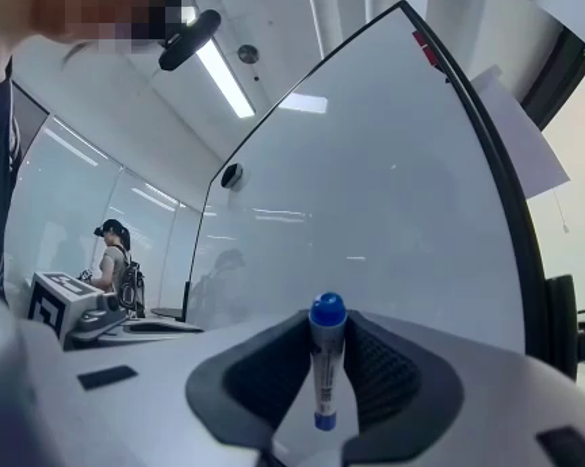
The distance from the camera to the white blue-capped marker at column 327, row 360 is 10.6 centimeters.
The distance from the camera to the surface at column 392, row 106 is 23.2 centimeters.
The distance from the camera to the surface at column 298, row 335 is 9.8 centimeters.
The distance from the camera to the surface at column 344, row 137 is 30.2 centimeters.
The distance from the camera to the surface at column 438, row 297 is 15.4 centimeters.
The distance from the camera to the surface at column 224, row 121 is 277.4 centimeters.
